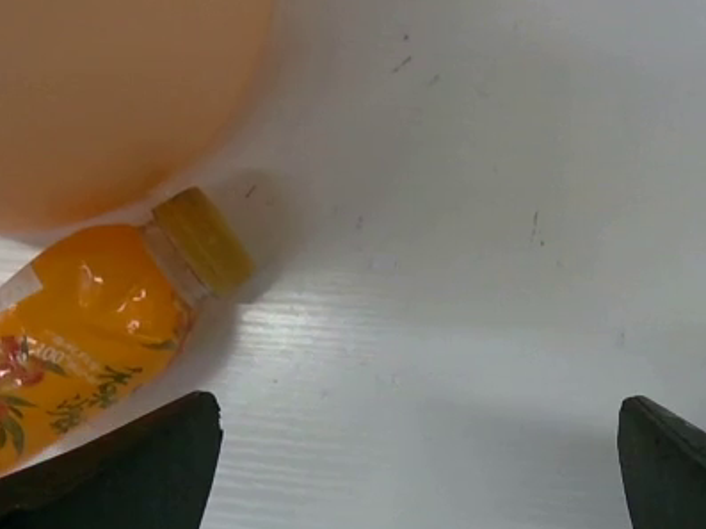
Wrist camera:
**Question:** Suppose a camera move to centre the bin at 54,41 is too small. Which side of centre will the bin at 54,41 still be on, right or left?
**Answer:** left

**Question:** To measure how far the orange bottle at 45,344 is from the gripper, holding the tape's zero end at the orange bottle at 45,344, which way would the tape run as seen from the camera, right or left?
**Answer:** right

